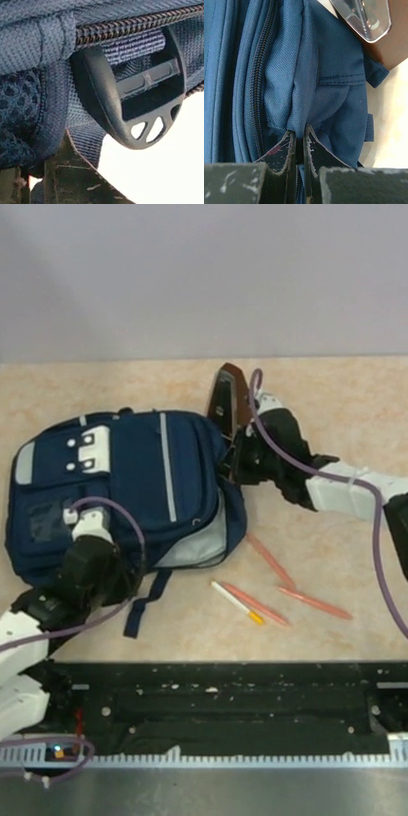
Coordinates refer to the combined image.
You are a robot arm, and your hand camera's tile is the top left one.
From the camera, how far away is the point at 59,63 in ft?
0.345

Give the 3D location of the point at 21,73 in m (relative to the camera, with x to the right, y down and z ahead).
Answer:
(-0.020, -0.007, 0.099)

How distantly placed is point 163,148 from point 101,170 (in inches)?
1.44

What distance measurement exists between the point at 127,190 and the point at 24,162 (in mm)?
125

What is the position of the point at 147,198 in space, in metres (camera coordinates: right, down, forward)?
(0.022, 0.050, 0.221)

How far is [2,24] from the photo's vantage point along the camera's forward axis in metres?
0.086

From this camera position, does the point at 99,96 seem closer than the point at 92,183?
No

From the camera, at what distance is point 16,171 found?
0.093 metres

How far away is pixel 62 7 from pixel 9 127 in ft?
0.106

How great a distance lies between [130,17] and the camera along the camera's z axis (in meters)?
0.106

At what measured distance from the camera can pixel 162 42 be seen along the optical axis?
0.421 ft

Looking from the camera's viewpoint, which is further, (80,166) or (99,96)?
(99,96)

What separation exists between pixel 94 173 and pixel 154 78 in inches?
2.02

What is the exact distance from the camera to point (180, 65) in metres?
0.138

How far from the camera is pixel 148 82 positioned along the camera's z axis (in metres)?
0.134

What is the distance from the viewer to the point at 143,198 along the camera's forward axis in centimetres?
22.0
